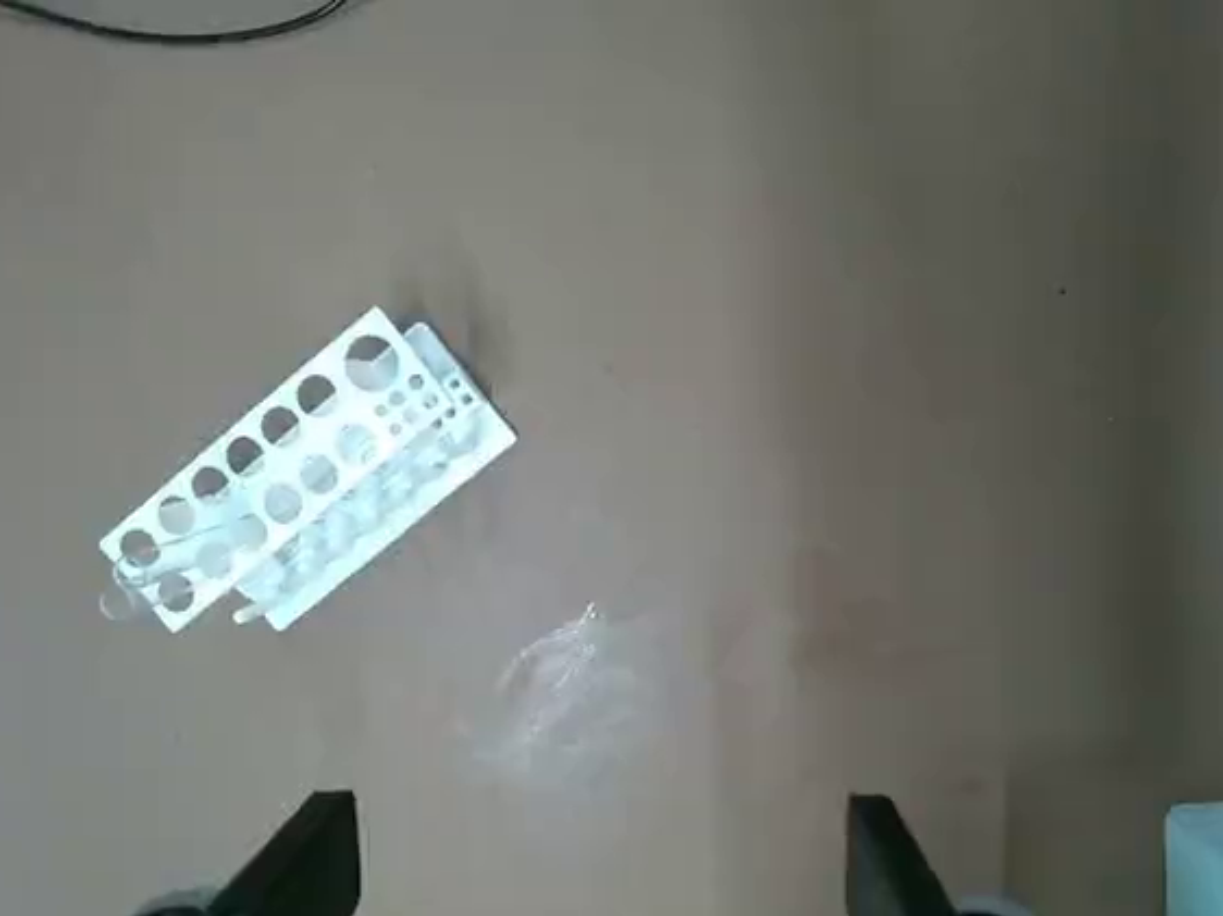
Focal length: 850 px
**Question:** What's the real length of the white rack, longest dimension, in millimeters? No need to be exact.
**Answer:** 240 mm

